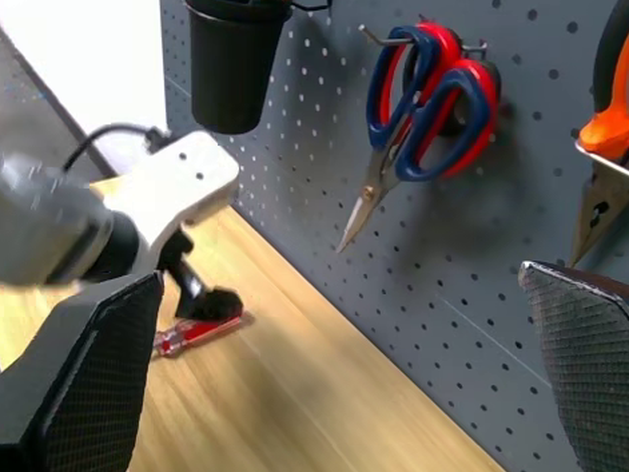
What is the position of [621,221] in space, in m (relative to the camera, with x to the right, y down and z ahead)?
(0.158, -0.007, 0.274)

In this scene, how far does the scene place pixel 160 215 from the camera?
12.56 inches

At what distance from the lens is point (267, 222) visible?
59.4 centimetres

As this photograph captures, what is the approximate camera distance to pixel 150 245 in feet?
1.024

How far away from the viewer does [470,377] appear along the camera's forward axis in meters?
0.408

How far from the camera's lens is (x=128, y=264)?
30.9 cm

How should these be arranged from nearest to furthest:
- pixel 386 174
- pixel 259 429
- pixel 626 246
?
pixel 626 246 → pixel 386 174 → pixel 259 429

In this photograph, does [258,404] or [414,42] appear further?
[258,404]

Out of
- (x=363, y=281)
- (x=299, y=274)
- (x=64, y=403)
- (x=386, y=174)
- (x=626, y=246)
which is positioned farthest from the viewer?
(x=299, y=274)

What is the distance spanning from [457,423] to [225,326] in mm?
223

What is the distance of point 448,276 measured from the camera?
392 mm

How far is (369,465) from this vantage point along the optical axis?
1.309 feet

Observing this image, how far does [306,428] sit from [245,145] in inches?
12.15

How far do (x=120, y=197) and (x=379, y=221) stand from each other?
206 millimetres

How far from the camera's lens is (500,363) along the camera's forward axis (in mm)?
378

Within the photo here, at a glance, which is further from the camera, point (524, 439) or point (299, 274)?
point (299, 274)

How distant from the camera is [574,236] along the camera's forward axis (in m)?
0.287

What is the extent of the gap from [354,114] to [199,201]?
15.4cm

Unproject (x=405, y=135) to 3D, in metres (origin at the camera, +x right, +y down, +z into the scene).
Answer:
(0.056, -0.062, 0.331)

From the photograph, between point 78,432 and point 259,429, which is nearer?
point 78,432

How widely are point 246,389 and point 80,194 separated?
237 millimetres

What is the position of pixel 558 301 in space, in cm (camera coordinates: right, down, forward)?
(4.2, 1.1, 9.2)
